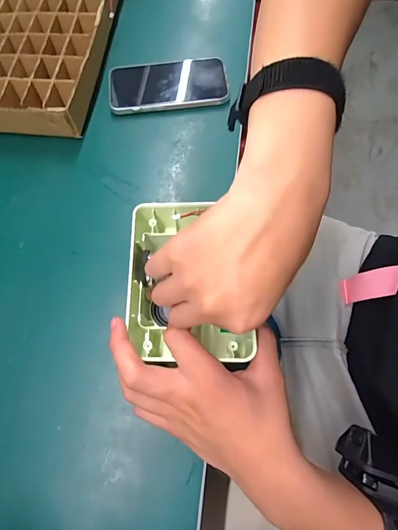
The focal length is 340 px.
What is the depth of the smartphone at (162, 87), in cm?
43.5
